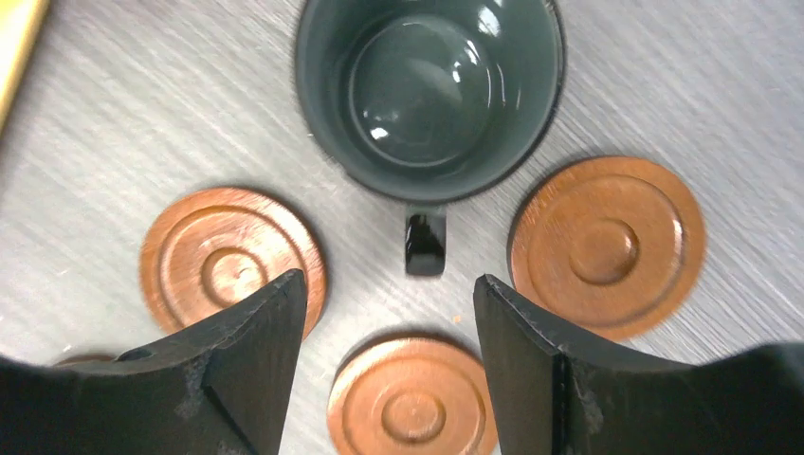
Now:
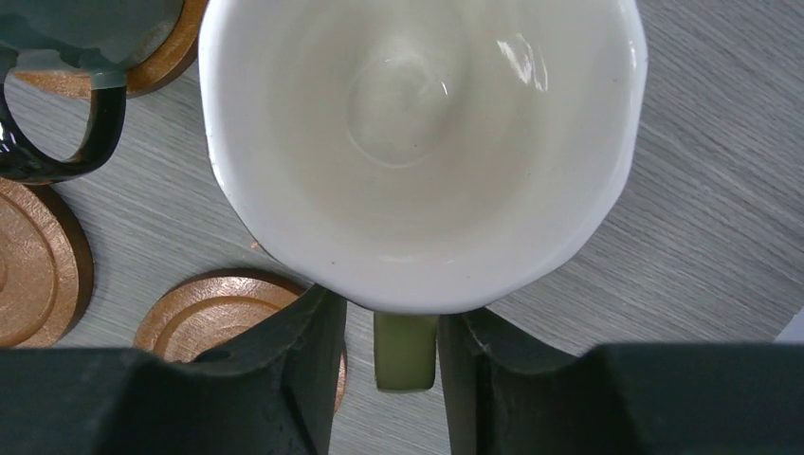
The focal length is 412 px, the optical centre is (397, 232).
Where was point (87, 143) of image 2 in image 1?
[424, 244]
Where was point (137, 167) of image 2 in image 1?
[390, 240]
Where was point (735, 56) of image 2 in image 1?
out of view
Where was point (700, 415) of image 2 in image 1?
on the gripper
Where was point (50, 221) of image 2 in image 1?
[317, 266]
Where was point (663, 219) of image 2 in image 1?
hidden
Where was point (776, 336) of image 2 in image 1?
out of view
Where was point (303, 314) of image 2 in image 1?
on the gripper
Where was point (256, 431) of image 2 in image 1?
on the gripper
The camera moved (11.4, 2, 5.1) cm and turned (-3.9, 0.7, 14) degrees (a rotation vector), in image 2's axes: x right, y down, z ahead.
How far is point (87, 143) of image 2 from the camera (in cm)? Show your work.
Match in image 1: (424, 244)
Lens distortion: small
Corrected for the turn = (424, 244) rotated by (3.9, -0.7, -14) degrees = (418, 210)
Parallax in x = 418 - 87 = 331 px
Pixels from centre = 418 - 397 = 21 px
Depth = (focal length · move right - pixels from centre · move ahead) / parallax = (412 · 11.4 - 21 · 5.1) / 331 = (4696.8 - 107.1) / 331 = 4589.7 / 331 = 13.9 cm
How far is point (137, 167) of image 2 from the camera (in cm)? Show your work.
Match in image 1: (390, 240)
Lens distortion: small
Corrected for the turn = (390, 240) rotated by (3.9, -0.7, -14) degrees = (384, 214)
Parallax in x = 384 - 137 = 247 px
Pixels from centre = 384 - 397 = -13 px
Depth = (focal length · move right - pixels from centre · move ahead) / parallax = (412 · 11.4 - (-13) · 5.1) / 247 = (4696.8 - (-66.3)) / 247 = 4763.1 / 247 = 19.3 cm
